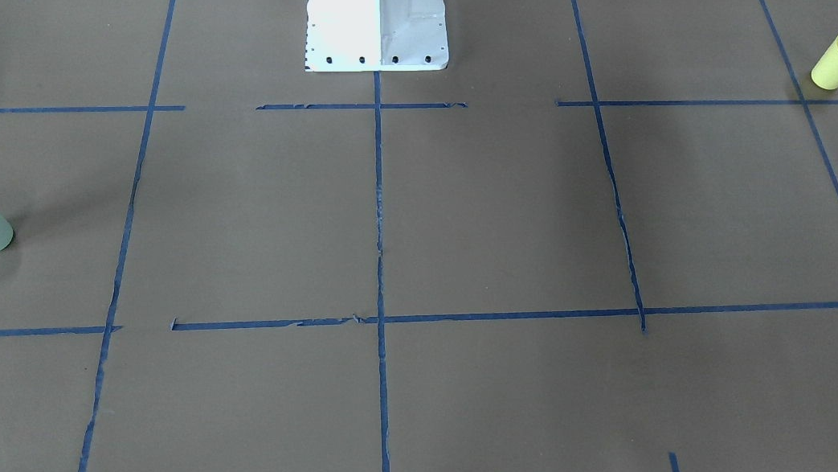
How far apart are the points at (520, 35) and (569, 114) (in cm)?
19.9
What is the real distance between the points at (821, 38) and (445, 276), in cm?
92.9
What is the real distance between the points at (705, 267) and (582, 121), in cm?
33.1
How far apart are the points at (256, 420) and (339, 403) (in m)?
0.115
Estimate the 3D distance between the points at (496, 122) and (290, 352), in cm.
53.5
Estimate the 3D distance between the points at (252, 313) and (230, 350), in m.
0.061
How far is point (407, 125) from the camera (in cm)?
98.1
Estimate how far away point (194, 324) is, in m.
0.818
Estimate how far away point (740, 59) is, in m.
1.076
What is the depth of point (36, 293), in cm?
82.7
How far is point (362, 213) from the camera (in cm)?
91.3
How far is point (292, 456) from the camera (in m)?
0.754
